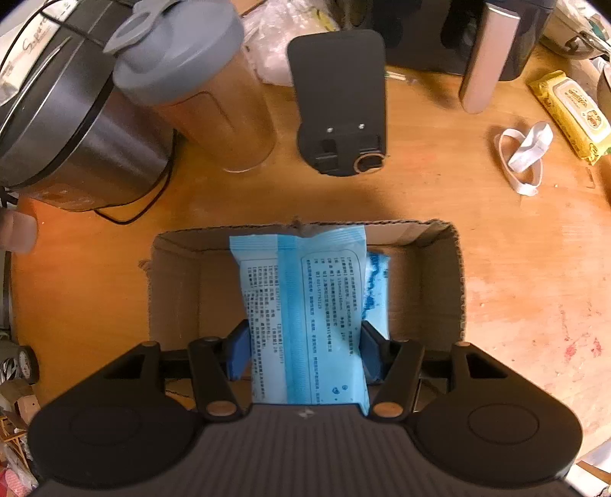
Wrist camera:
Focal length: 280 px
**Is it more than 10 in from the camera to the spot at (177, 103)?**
no

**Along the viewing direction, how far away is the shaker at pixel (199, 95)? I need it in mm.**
145 mm

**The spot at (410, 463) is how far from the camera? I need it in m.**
0.039 m

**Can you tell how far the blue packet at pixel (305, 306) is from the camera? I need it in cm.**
12.7 cm

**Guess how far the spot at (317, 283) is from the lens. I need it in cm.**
13.0 cm

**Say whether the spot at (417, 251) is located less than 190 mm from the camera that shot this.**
no

